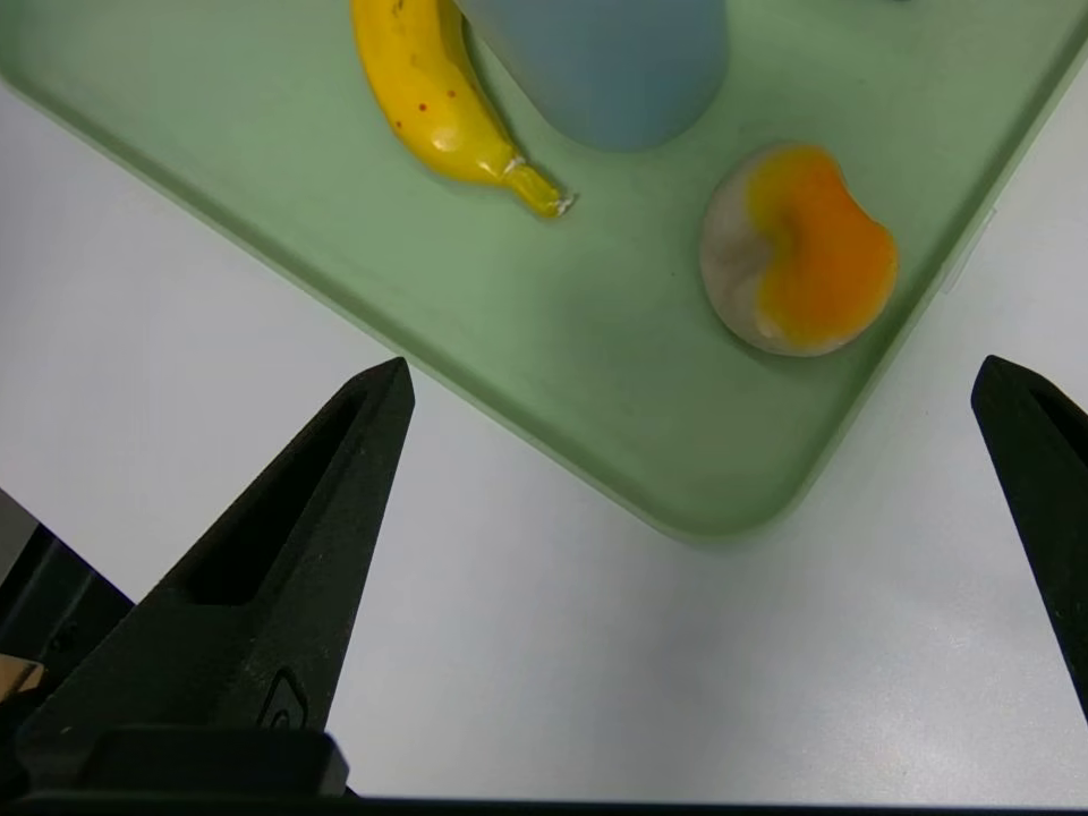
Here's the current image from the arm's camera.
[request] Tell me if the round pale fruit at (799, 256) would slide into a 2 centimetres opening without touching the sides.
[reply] No.
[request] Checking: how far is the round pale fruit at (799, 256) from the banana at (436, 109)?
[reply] Looks like 12.7 centimetres.
